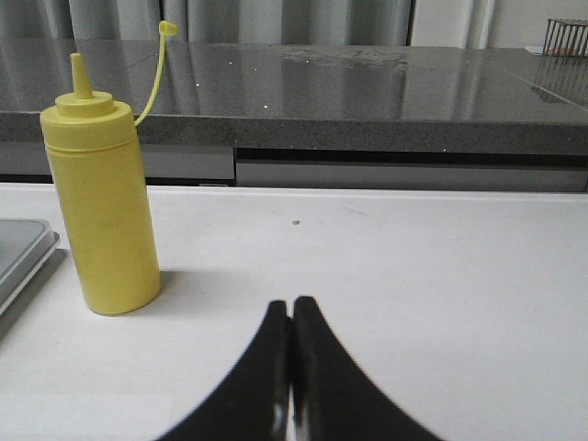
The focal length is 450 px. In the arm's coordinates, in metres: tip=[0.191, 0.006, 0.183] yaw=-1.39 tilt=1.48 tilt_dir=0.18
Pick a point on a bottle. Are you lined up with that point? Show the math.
Bottle: at (102, 210)
Spot straight below the gripper: below the image
Offset right in the image ≈ -0.143 m
Offset up in the image ≈ 0.204 m
Image right, in the arm's axes = (cos(yaw), sin(yaw)) = (cos(-1.39), sin(-1.39)) = (0.180, -0.984)
Image up, in the arm's axes = (-sin(yaw), cos(yaw)) = (0.984, 0.180)
Move = offset right × image right + offset up × image up = -0.143 × (0.180, -0.984) + 0.204 × (0.984, 0.180) = (0.175, 0.177) m
New position = tip + move = (0.191, 0.006) + (0.175, 0.177) = (0.366, 0.183) m
Distance to move = √(0.175² + 0.177²) = 0.249 m
Lined up (within 0.02 m)? 0.249 ≥ 0.02, so no
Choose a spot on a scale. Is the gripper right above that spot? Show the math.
Scale: at (17, 253)
Spot straight below the gripper: below the image
Offset right in the image ≈ -0.240 m
Offset up in the image ≈ 0.241 m
Image right, in the arm's axes = (cos(yaw), sin(yaw)) = (cos(-1.39), sin(-1.39)) = (0.180, -0.984)
Image up, in the arm's axes = (-sin(yaw), cos(yaw)) = (0.984, 0.180)
Move = offset right × image right + offset up × image up = -0.240 × (0.180, -0.984) + 0.241 × (0.984, 0.180) = (0.194, 0.280) m
New position = tip + move = (0.191, 0.006) + (0.194, 0.280) = (0.385, 0.286) m
Distance to move = √(0.194² + 0.280²) = 0.341 m
Lined up (within 0.02 m)? 0.341 ≥ 0.02, so no
